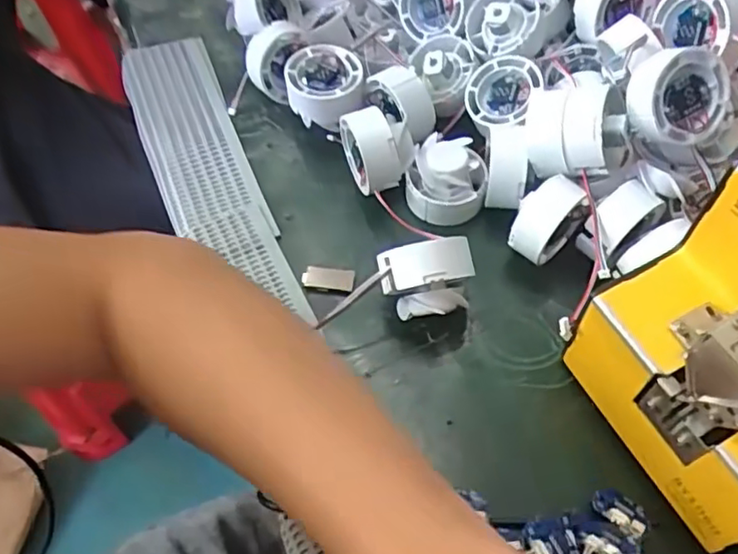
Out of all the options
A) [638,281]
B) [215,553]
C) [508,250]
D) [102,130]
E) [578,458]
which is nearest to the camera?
[638,281]

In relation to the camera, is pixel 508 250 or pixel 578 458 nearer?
pixel 578 458

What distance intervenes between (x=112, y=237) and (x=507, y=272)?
23.0 cm

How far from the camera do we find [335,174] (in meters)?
0.427

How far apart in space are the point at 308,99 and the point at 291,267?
0.116 m

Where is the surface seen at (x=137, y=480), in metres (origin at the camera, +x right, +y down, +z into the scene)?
(-0.394, 0.347, 1.081)

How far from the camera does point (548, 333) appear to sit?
36.6 cm

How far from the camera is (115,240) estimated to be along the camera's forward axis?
30.4 cm

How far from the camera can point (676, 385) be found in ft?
0.884

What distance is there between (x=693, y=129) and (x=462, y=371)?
0.647ft

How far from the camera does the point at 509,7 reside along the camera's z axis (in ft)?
1.371

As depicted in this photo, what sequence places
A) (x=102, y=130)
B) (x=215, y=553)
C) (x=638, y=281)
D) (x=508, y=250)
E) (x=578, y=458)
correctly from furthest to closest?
(x=102, y=130)
(x=215, y=553)
(x=508, y=250)
(x=578, y=458)
(x=638, y=281)

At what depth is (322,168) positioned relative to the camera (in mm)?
430

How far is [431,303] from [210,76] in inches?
10.40

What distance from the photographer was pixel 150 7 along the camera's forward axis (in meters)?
0.538

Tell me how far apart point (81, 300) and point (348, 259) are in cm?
16.6

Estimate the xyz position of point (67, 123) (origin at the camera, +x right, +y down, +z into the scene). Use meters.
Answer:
(-0.275, -0.141, 0.585)

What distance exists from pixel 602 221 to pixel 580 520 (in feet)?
0.548

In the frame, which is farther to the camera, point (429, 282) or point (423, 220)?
point (423, 220)

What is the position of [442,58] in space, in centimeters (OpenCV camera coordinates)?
(5.2, -15.4, 43.3)

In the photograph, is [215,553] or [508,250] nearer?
[508,250]

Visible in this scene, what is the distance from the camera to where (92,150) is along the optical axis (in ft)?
1.799

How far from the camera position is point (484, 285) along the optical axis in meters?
0.385
